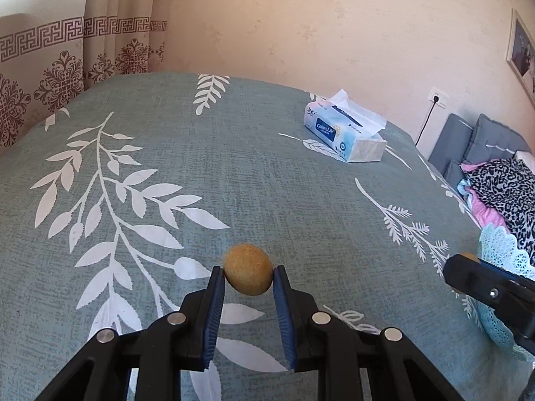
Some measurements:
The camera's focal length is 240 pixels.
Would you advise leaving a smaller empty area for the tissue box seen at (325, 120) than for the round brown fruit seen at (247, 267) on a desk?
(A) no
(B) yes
(A)
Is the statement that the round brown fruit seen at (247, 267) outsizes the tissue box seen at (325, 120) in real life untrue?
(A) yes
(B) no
(A)
